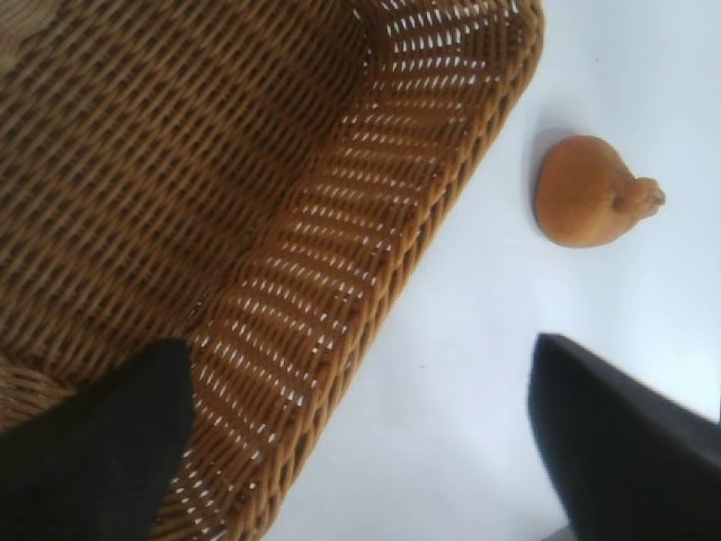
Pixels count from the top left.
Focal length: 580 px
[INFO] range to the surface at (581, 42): 386 mm
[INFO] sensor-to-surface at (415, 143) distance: 250 mm
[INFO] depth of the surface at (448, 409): 375 mm
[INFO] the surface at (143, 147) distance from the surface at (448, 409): 245 mm
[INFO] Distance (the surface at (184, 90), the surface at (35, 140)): 59 mm
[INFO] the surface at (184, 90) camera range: 243 mm
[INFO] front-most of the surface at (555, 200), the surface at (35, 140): The surface at (35, 140)
